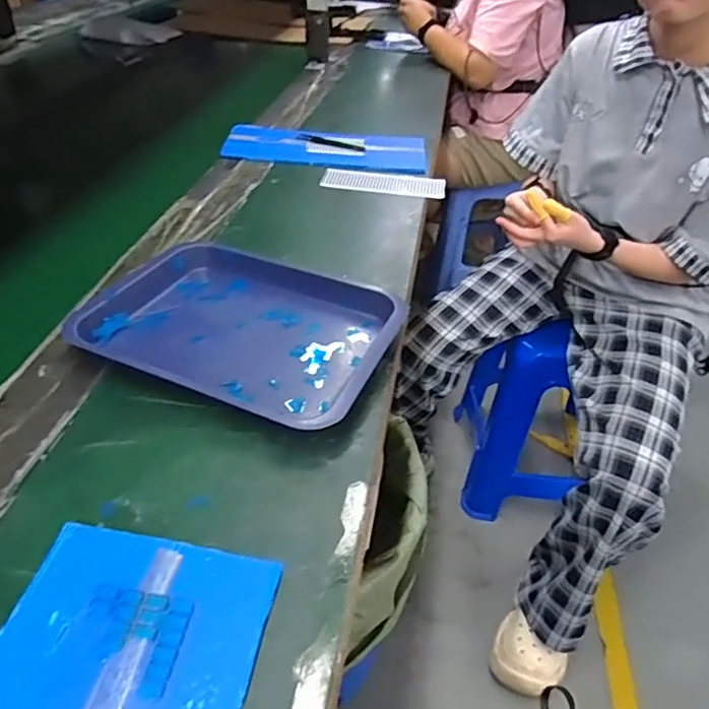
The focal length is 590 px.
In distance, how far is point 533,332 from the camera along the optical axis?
3.737 feet

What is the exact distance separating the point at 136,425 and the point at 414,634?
84.9 centimetres

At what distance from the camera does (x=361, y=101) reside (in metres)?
1.788

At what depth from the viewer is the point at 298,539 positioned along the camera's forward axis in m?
0.415

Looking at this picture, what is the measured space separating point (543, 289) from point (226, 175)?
599 millimetres

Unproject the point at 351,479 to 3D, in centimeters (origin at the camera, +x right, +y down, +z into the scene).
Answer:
(-0.2, 9.8, 45.8)

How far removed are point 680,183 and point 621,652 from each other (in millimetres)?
825

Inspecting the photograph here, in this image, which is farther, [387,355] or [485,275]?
[485,275]

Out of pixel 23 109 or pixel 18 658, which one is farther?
pixel 23 109

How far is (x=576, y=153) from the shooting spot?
98.6cm

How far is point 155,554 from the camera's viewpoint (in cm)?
39.8

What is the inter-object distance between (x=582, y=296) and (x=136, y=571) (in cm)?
89.2

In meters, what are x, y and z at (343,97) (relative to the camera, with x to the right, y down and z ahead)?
(-0.033, -0.787, 1.793)

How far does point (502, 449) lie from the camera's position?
123.5 cm

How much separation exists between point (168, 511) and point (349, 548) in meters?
0.137

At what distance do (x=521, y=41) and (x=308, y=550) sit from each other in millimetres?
1458

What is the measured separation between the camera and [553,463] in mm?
1448

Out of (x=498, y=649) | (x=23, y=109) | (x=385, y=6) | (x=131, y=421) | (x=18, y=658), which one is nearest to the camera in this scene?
(x=18, y=658)

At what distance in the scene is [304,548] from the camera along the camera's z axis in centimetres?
41.1

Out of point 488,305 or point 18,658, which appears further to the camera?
point 488,305

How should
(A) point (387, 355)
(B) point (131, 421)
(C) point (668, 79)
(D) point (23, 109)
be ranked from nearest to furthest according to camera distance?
1. (B) point (131, 421)
2. (A) point (387, 355)
3. (C) point (668, 79)
4. (D) point (23, 109)

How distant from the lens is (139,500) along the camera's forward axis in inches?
17.33

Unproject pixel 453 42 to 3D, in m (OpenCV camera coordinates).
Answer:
(0.247, -0.780, 1.465)
